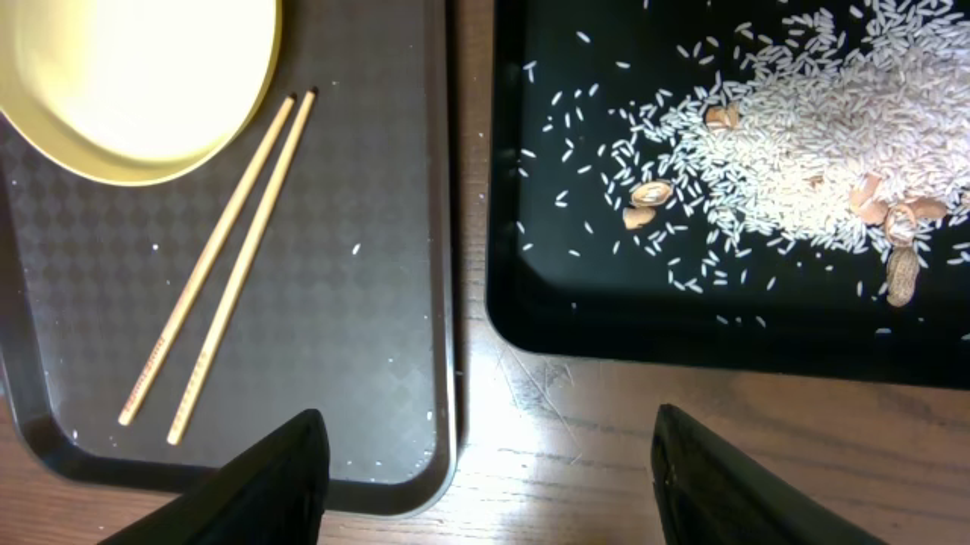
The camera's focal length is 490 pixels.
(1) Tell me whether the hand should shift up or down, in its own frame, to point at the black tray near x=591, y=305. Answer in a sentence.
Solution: In the tool frame, pointing straight at the black tray near x=591, y=305 requires the gripper to move down.
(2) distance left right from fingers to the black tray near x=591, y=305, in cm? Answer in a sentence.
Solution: The left/right displacement of the black tray near x=591, y=305 relative to the tool tip is 5.7 cm to the right.
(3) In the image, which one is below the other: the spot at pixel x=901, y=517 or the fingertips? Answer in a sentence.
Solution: In the image, the spot at pixel x=901, y=517 is below the fingertips.
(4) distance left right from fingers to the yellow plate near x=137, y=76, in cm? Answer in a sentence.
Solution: The left/right displacement of the yellow plate near x=137, y=76 relative to the tool tip is 19.4 cm to the left.
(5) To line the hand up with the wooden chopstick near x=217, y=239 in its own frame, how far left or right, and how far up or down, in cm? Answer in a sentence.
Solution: The alignment correction needed for the wooden chopstick near x=217, y=239 in the end effector's frame is 15.5 cm to the left and 3.2 cm down.
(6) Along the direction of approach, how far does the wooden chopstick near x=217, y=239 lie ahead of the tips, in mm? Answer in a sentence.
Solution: Depth-wise, along the approach, the wooden chopstick near x=217, y=239 lies in front of the fingers by 195 mm.
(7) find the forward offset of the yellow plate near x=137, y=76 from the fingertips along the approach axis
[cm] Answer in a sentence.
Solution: To be level with the yellow plate near x=137, y=76, the gripper must still advance 22.0 cm.
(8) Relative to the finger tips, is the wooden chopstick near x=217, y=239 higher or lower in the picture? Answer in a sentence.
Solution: In the picture, the wooden chopstick near x=217, y=239 appears higher than the finger tips.
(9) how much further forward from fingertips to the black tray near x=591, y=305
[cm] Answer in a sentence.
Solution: The axial distance from the jaws to the black tray near x=591, y=305 is 15.6 cm.
